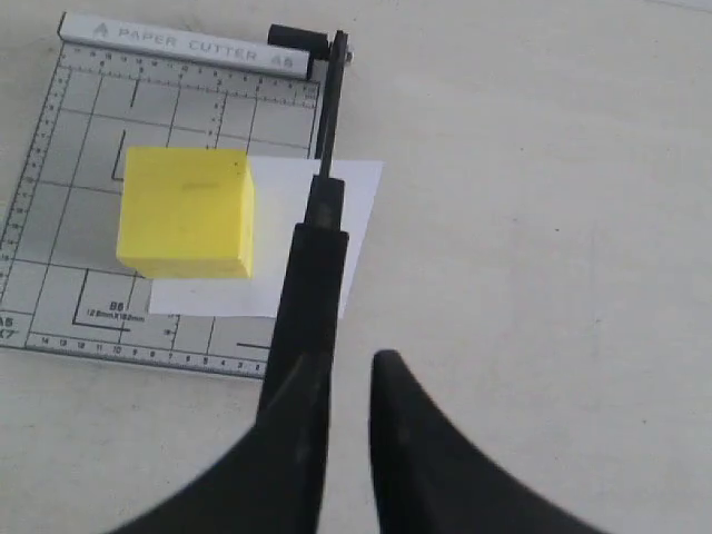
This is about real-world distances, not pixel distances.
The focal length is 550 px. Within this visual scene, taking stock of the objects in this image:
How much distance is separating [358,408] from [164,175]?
0.187 meters

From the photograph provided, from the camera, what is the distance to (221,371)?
315 mm

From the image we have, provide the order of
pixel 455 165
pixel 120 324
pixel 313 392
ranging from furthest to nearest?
1. pixel 455 165
2. pixel 120 324
3. pixel 313 392

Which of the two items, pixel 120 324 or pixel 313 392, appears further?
pixel 120 324

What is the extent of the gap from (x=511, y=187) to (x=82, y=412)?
323mm

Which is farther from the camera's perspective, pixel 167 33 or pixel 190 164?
pixel 167 33

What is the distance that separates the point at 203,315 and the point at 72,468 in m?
0.122

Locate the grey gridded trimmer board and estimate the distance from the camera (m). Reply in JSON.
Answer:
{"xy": [67, 145], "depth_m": 0.345}

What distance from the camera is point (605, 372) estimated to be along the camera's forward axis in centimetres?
37.1

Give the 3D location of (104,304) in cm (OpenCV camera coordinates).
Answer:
(-14.5, 3.4, 32.0)

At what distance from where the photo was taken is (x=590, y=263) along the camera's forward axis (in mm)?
392

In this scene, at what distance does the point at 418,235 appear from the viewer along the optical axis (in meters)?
0.388

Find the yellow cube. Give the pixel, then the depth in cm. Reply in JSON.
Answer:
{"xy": [187, 211], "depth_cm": 27.8}

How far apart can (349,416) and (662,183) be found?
28.8 cm

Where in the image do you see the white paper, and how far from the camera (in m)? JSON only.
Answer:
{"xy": [278, 245], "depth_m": 0.338}

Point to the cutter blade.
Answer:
[309,278]

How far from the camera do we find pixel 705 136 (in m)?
0.430

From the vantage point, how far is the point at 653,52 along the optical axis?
44.9 centimetres

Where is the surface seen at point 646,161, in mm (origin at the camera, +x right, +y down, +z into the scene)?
(222, -63, 419)

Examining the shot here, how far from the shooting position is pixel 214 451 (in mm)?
339

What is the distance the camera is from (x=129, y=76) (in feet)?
1.190
